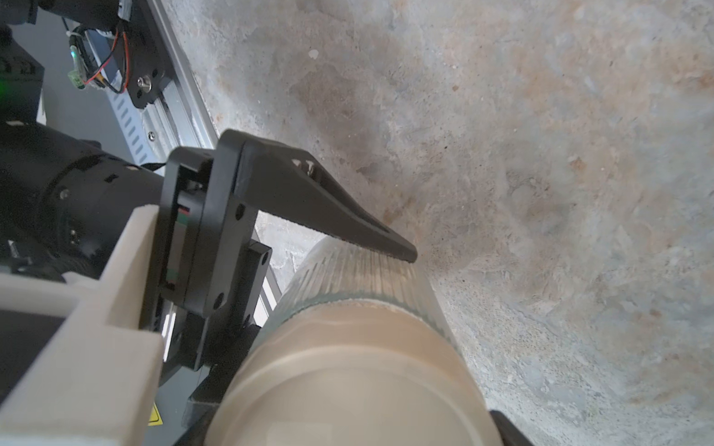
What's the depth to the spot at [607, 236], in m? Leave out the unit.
0.191

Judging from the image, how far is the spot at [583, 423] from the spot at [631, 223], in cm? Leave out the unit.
13.1

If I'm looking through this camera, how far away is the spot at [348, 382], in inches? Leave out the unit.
2.9

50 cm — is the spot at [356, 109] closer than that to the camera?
yep

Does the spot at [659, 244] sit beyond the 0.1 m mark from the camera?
yep

